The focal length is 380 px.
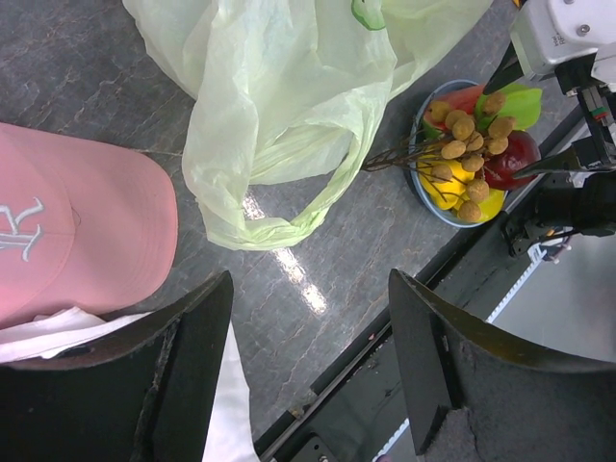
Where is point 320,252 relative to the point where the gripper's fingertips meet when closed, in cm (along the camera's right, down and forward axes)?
(0.9, 0.5, 29.3)

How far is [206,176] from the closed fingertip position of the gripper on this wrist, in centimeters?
12.7

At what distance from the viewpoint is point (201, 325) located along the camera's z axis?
107 mm

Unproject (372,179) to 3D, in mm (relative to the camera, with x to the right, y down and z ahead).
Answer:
(74, -66, 473)

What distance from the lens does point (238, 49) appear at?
23.3cm

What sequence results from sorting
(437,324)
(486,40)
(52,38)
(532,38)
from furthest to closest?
(486,40), (52,38), (532,38), (437,324)

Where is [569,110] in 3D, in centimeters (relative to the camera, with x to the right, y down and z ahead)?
(46.2, -22.1, 67.5)

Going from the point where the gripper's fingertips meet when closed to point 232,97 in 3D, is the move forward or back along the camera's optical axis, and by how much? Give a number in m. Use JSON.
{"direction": "forward", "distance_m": 0.086}

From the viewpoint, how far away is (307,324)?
43.9 centimetres

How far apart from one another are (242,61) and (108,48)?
17.4 cm

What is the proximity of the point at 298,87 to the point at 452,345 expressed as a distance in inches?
9.58

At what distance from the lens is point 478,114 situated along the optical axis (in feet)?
1.411

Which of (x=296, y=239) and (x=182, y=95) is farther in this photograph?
(x=182, y=95)

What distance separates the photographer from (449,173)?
1.404 ft

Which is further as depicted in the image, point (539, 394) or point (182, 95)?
point (182, 95)

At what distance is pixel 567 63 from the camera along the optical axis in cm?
20.8

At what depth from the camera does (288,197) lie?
41.9 cm

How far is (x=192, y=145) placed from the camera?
25.0 cm

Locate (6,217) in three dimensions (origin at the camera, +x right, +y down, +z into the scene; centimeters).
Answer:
(-19.1, -1.0, 23.2)

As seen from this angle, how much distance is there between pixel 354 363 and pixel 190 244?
0.862 ft

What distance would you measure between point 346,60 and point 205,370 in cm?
25.1

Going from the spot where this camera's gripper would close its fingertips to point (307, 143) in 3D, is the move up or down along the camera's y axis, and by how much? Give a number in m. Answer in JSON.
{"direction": "up", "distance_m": 0.086}

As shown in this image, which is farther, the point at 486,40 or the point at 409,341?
the point at 486,40

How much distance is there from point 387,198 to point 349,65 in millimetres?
228

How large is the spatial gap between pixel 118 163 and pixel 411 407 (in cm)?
30.3

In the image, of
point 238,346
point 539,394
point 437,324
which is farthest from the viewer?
point 238,346

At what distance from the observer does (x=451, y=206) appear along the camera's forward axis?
19.91 inches
